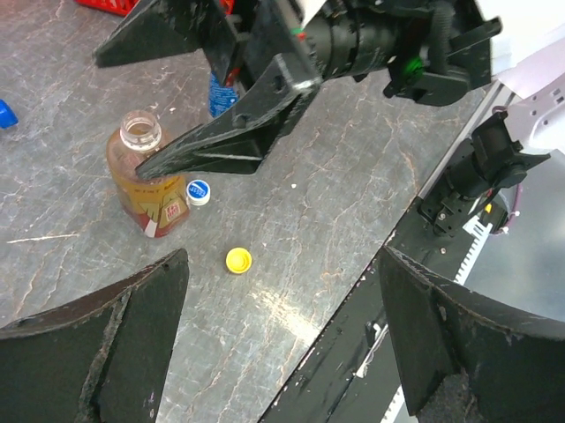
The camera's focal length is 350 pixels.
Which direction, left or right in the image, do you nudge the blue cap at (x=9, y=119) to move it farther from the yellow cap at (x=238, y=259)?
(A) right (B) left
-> (B)
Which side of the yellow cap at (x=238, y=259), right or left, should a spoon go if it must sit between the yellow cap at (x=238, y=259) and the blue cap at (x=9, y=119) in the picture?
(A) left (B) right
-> (A)
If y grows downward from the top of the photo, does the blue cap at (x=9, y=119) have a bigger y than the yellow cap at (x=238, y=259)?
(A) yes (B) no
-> (B)
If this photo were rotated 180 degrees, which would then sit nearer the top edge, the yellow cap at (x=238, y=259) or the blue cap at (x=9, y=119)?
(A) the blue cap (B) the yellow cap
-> (B)
